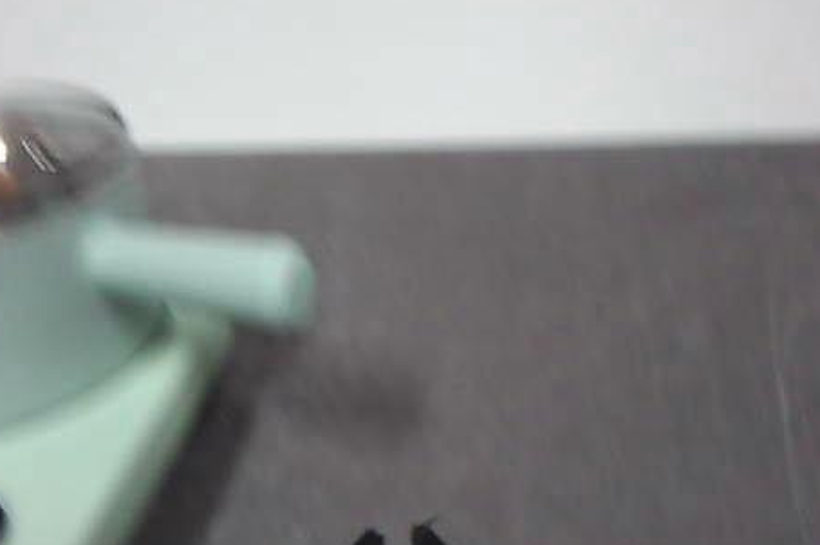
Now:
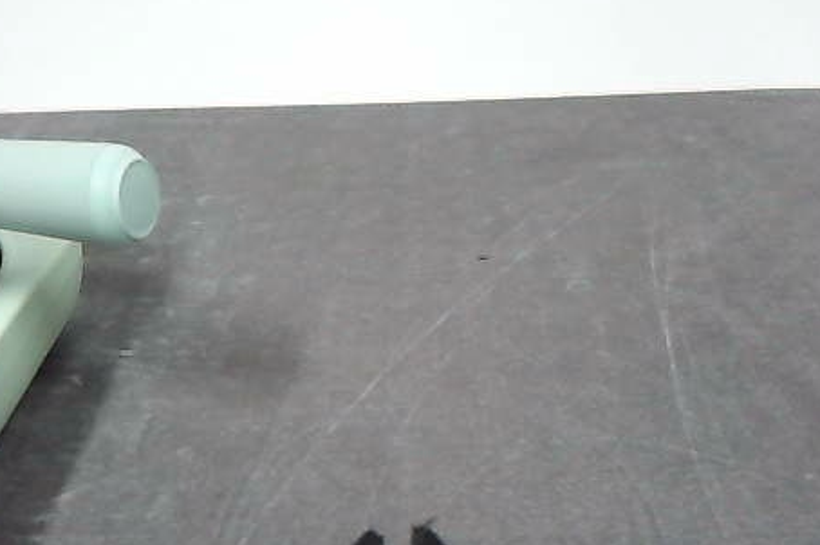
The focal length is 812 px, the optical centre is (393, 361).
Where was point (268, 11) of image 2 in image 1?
[400, 61]
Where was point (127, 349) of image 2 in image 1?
[268, 393]
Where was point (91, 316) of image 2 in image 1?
[236, 358]
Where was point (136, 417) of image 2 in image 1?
[275, 458]
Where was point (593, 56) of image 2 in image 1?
[720, 99]
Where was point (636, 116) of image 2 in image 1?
[764, 159]
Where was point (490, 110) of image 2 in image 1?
[612, 153]
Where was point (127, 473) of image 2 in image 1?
[268, 510]
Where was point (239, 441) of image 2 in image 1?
[365, 485]
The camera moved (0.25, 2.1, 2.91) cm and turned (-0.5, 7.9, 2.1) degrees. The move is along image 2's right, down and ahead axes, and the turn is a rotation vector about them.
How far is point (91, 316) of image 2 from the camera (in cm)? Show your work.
Match in image 1: (236, 358)
Lens distortion: small
Corrected for the turn = (236, 358) rotated by (0.5, -7.9, -2.1) degrees = (116, 359)
Shift in y = 359 - 316 = 43 px
Pixels from centre = 359 - 361 = -2 px
Depth = (focal length * move down - pixels from centre * move ahead) / shift = (812 * 2.1 - (-2) * 2.91) / 43 = (1705.2 - (-5.82)) / 43 = 1711.02 / 43 = 39.8 cm
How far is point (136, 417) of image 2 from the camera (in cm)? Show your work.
Match in image 1: (275, 458)
Lens distortion: small
Corrected for the turn = (275, 458) rotated by (0.5, -7.9, -2.1) degrees = (161, 460)
Shift in y = 460 - 417 = 43 px
Pixels from centre = 460 - 361 = 99 px
Depth = (focal length * move down - pixels from centre * move ahead) / shift = (812 * 2.1 - 99 * 2.91) / 43 = (1705.2 - 288.09) / 43 = 1417.11 / 43 = 33.0 cm
